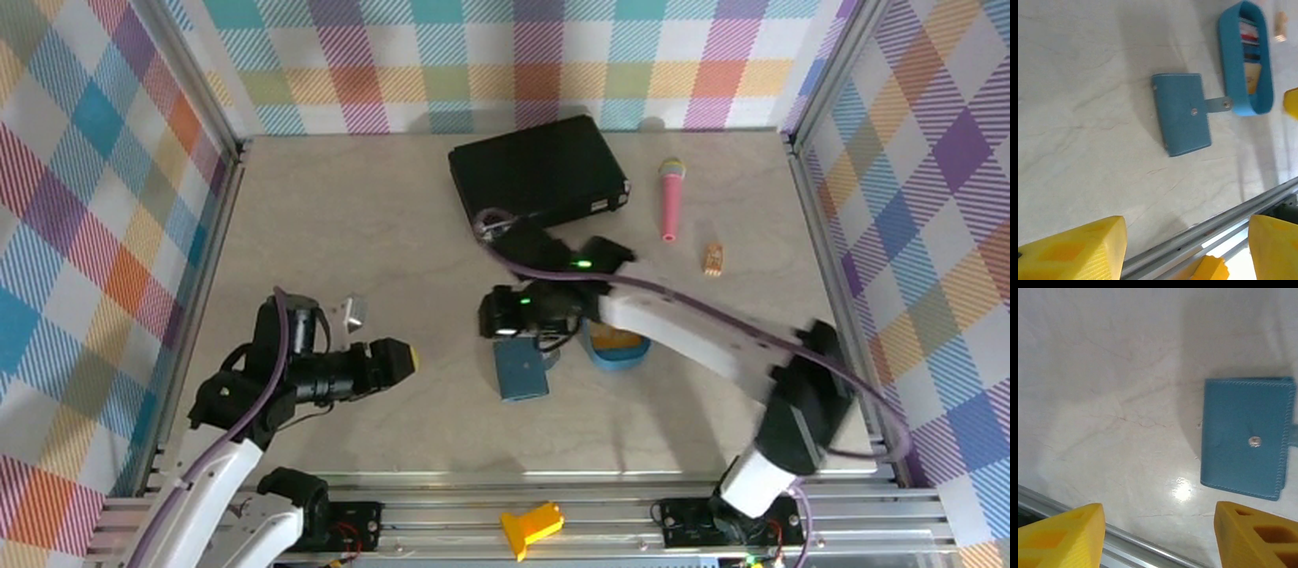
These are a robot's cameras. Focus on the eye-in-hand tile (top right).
Query: Am I to the right of the blue oval tray at (1228, 35), meaning I should slide left?
Result: No
Query: Find the left/right offset of the credit cards at (1251, 53) relative to the tips of the gripper. Use cm. A rough figure will do.
Result: 12 cm to the right
Query: would 27 cm of forward travel leave the gripper short of the credit cards at (1251, 53)
Result: Yes
Query: Do the fingers need to come up or go down in the wrist cam's view to aim at the blue oval tray at (1228, 35)?
Result: Up
